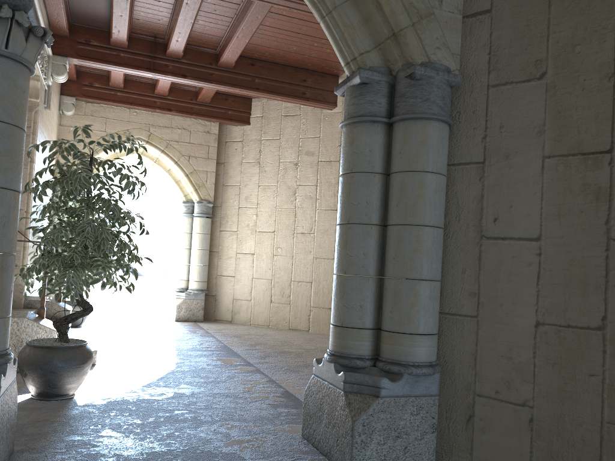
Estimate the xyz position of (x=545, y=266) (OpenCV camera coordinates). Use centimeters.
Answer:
(96, 4, 215)

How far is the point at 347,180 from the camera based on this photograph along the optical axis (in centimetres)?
242

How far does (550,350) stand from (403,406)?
627mm

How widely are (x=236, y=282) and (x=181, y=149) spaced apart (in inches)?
81.5

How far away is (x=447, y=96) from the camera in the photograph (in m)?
2.33

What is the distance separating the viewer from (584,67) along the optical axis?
2102mm

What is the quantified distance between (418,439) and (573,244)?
3.34 feet

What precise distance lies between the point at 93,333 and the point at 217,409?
8.16ft

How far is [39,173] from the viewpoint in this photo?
3011mm

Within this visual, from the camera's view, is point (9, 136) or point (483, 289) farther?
point (483, 289)

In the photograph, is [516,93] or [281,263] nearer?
[516,93]

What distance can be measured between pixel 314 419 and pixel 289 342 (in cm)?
361

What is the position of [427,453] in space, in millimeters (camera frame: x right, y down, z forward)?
(512, 847, 2273)

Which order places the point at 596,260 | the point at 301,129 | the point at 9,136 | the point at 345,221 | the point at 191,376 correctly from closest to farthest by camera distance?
the point at 9,136, the point at 596,260, the point at 345,221, the point at 191,376, the point at 301,129

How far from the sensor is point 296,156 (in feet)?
24.7

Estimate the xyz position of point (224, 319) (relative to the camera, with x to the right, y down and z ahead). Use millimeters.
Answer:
(-1221, 943, 7866)

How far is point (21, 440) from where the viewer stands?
2357 mm

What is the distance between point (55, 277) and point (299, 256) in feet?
14.8

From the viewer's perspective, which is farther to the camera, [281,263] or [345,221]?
[281,263]

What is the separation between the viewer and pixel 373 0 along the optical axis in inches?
90.7

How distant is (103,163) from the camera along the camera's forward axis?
311cm

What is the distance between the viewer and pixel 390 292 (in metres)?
2.31

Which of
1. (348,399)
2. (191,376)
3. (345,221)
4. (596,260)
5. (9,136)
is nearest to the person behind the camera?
(9,136)
